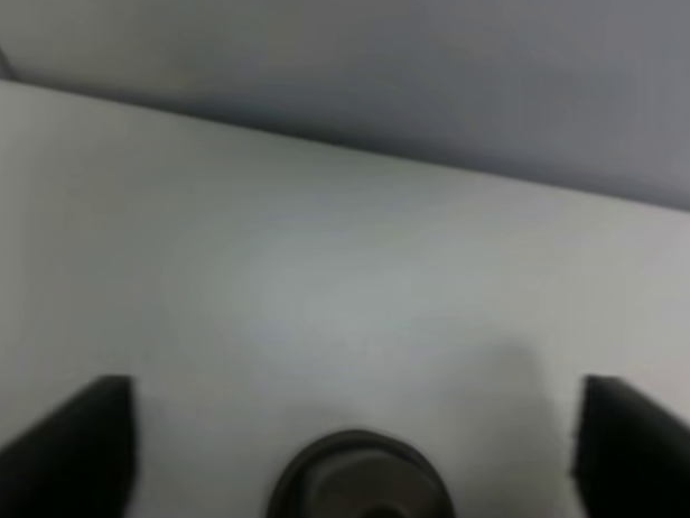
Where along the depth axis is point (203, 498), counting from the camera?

roughly 12.8 cm

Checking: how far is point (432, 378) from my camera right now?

roughly 14.0 cm

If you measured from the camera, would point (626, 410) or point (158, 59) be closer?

point (626, 410)

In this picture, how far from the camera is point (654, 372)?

roughly 14.6 cm

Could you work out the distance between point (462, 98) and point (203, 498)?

roughly 10.3 cm

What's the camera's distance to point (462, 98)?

roughly 15.8 cm

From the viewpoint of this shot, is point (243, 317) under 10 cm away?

no

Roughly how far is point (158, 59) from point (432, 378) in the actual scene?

roughly 9.7 cm

